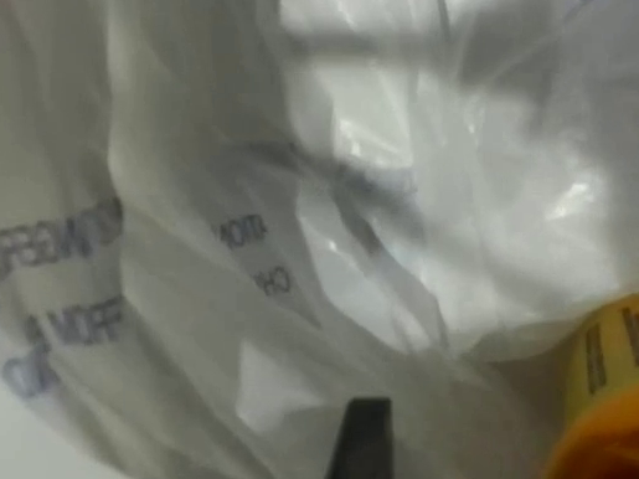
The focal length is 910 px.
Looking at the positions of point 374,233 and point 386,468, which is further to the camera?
point 374,233

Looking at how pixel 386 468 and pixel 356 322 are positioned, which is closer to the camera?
pixel 386 468

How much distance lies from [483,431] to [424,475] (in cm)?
1.6

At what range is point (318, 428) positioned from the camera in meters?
0.191

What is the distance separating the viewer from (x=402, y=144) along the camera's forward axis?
181 mm

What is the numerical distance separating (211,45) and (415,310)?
6.5cm

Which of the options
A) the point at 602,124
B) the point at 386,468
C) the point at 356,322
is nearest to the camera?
the point at 386,468

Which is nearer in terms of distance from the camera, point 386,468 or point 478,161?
point 386,468

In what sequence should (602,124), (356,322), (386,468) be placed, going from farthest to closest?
1. (356,322)
2. (602,124)
3. (386,468)

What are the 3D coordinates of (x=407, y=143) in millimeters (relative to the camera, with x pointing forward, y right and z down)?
(181, 18, -19)

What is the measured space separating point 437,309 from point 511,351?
0.061 ft

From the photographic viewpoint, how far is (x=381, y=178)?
184 mm

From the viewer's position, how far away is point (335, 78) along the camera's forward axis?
180 mm

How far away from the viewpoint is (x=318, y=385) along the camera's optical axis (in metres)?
0.191

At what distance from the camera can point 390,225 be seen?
0.187 metres

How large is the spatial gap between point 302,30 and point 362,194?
0.109 feet

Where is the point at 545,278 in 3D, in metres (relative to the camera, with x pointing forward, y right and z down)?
(0.183, 0.046, 0.008)

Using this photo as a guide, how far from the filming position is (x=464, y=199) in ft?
0.594

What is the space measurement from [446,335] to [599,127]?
0.176 ft

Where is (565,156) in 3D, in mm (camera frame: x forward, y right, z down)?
(173, 48, -16)

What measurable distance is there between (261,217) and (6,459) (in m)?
0.105

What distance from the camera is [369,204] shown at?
187 millimetres

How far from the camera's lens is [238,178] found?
18.6cm
